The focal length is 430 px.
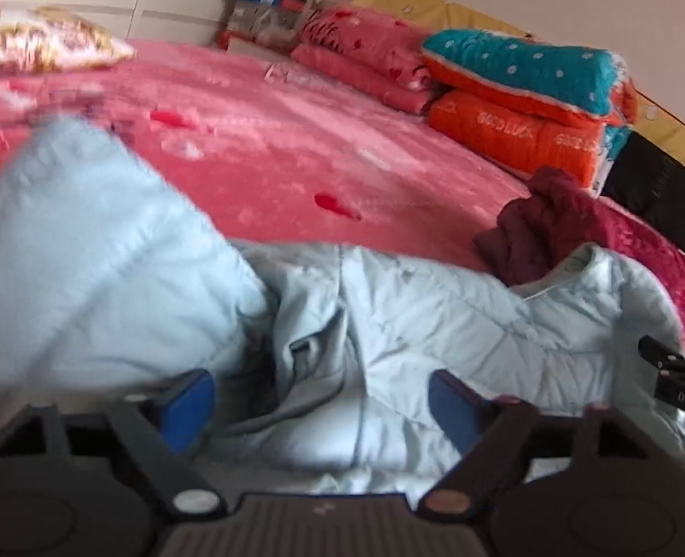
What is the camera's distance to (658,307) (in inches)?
10.02

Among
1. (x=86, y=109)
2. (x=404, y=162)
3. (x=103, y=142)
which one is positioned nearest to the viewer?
(x=103, y=142)

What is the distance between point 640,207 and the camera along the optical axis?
1.057 m

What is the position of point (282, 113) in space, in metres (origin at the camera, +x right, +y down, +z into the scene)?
(-0.105, -0.293, 0.719)

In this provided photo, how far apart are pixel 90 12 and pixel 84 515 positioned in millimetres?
2277

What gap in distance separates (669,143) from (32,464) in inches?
72.04

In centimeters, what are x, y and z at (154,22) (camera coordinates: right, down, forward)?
(-97.9, -135.8, 180.6)

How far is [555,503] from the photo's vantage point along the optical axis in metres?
0.056

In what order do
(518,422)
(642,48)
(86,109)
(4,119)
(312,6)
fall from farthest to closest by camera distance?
(312,6)
(642,48)
(86,109)
(4,119)
(518,422)

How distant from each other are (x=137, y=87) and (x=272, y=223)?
1.359 feet

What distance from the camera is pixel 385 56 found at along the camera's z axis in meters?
1.318

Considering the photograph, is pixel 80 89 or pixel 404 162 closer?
pixel 80 89

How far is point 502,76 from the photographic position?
107.9 centimetres

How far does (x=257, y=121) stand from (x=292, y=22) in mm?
1693

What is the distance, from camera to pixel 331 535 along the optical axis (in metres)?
0.055

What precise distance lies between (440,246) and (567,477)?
0.441m

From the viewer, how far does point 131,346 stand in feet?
0.365

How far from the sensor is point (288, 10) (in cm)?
194.2

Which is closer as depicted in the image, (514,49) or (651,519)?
(651,519)

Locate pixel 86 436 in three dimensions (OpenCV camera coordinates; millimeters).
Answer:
(-55, 34, 76)

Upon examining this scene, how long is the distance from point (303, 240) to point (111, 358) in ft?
0.884

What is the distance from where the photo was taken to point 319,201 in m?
0.455

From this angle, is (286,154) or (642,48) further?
(642,48)
